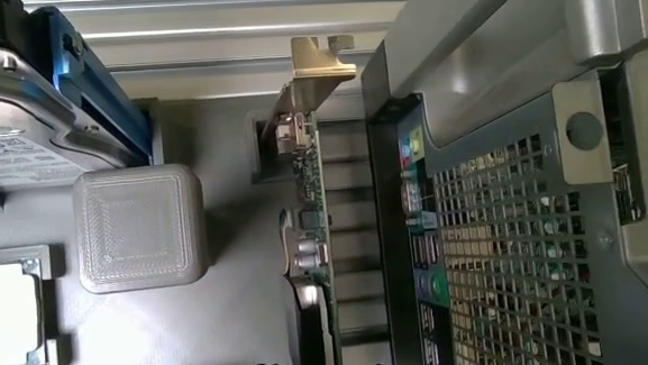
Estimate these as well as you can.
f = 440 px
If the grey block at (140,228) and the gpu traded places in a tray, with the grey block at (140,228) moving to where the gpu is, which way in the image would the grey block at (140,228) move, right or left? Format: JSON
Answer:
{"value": "right"}
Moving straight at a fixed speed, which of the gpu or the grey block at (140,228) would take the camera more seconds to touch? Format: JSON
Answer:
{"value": "the gpu"}
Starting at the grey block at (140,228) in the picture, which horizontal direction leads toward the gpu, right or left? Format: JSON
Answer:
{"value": "right"}
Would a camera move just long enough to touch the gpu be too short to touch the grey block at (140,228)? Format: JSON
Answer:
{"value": "no"}
